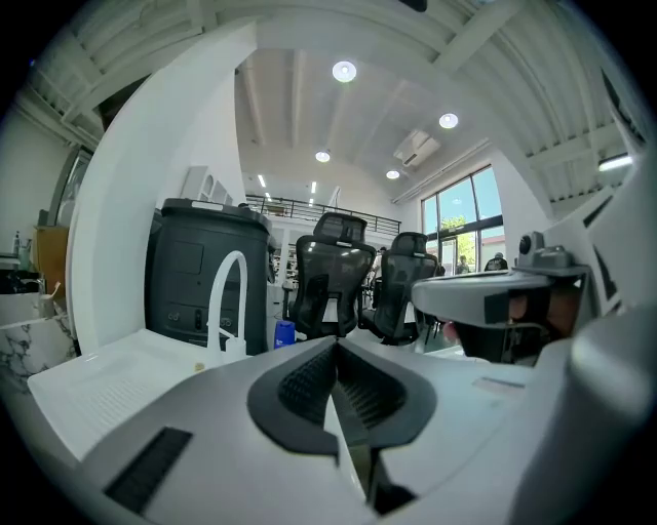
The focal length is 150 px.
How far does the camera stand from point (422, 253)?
3.412 feet

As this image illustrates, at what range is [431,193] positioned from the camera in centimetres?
482.2

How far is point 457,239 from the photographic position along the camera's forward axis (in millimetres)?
4275

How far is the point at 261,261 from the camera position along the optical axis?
676mm

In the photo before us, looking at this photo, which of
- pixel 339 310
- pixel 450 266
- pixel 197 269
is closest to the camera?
pixel 197 269

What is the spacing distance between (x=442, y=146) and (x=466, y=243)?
318.3 centimetres

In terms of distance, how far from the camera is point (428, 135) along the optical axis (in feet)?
10.84

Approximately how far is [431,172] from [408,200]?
5.640ft

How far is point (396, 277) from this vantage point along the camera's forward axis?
3.478 feet

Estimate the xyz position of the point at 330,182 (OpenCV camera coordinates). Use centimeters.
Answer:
(-7.3, -306.6, 551.0)

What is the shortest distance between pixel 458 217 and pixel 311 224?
5.16 metres

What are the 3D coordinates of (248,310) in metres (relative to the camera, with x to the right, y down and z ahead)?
(-0.364, 0.212, 0.616)

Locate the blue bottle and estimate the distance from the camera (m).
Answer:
(285, 333), 0.376 m

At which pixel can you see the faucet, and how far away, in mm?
(216, 305), 178 mm

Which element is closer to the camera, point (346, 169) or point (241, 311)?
point (241, 311)

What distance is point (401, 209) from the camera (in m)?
6.25

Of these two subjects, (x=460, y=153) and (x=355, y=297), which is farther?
(x=460, y=153)

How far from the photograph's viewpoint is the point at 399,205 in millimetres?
6289

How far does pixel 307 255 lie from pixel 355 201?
5603mm
